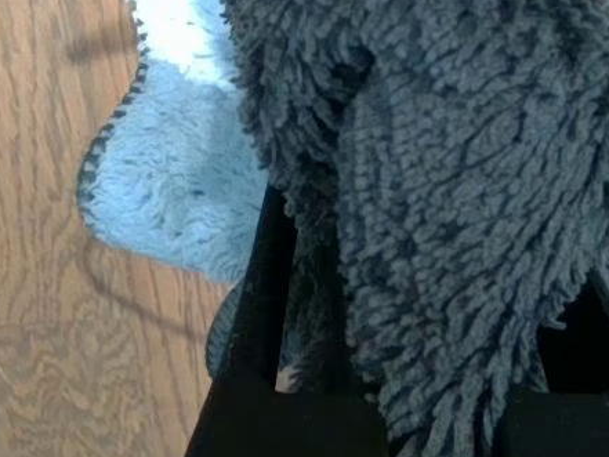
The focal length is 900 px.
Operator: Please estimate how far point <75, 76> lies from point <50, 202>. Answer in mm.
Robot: 79mm
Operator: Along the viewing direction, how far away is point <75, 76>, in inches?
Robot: 18.8in
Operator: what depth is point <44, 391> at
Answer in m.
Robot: 0.580m
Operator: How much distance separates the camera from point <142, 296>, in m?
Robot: 0.543m
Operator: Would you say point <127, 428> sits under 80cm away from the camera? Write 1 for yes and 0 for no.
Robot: 1
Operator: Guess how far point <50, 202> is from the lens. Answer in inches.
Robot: 20.3in
